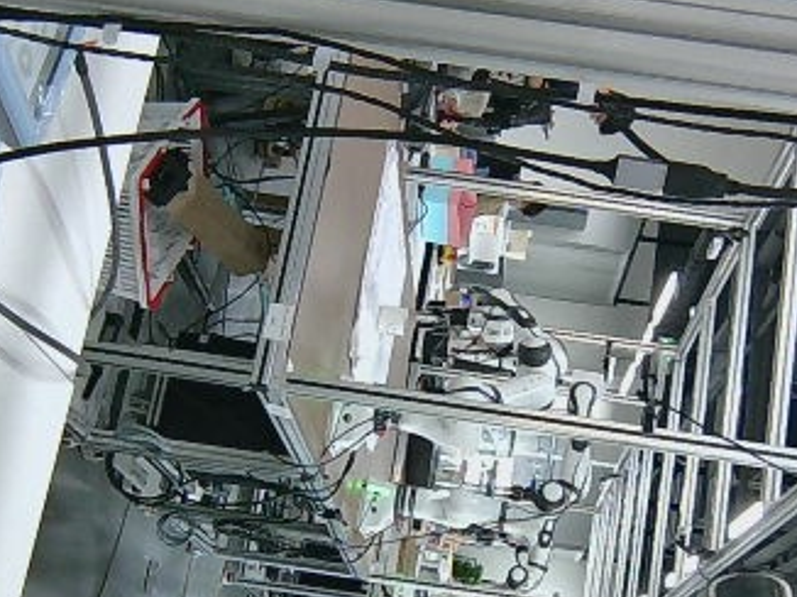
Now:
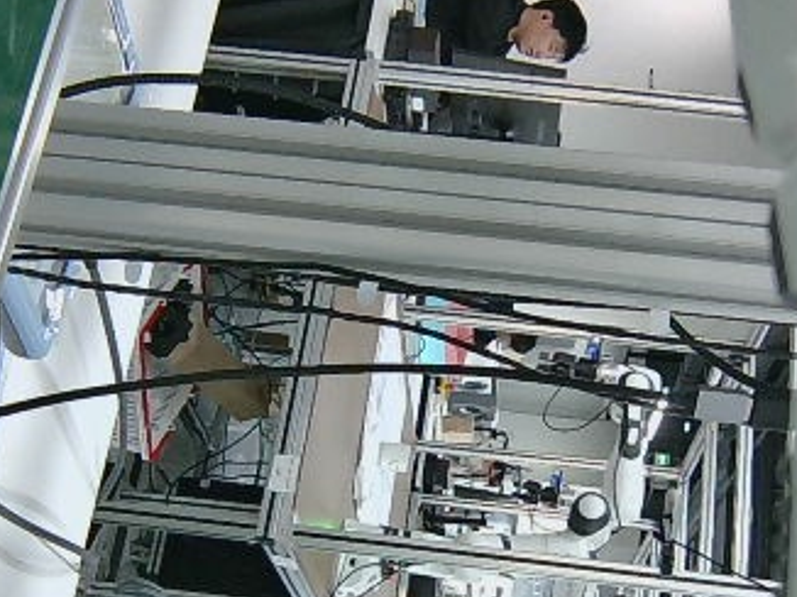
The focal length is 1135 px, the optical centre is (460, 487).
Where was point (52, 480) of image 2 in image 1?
[49, 291]
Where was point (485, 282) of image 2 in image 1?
[430, 51]
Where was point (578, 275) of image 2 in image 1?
[513, 45]
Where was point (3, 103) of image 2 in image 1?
out of view
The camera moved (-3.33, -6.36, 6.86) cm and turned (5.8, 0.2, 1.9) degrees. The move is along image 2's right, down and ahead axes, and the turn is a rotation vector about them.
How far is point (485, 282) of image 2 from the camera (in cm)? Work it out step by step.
Match in image 1: (430, 51)
Lens distortion: small
Without the rotation = (430, 51) rotated by (-5.8, -0.2, -1.9) degrees = (415, 180)
Parallax in y = 180 − 282 = -102 px
Pixels from centre = 180 − 487 = -307 px
Depth = (focal length × move down − pixels from centre × move ahead) / parallax = (1135 × (-6.36) − (-307) × 6.86) / (-102) = (-7218.6 − (-2106.02)) / (-102) = -5112.58 / (-102) = 50.1 cm
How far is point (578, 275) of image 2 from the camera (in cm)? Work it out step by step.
Match in image 1: (513, 45)
Lens distortion: small
Without the rotation = (513, 45) rotated by (-5.8, -0.2, -1.9) degrees = (495, 171)
Parallax in y = 171 − 275 = -104 px
Pixels from centre = 171 − 487 = -316 px
Depth = (focal length × move down − pixels from centre × move ahead) / parallax = (1135 × (-6.36) − (-316) × 6.86) / (-104) = (-7218.6 − (-2167.76)) / (-104) = -5050.84 / (-104) = 48.6 cm
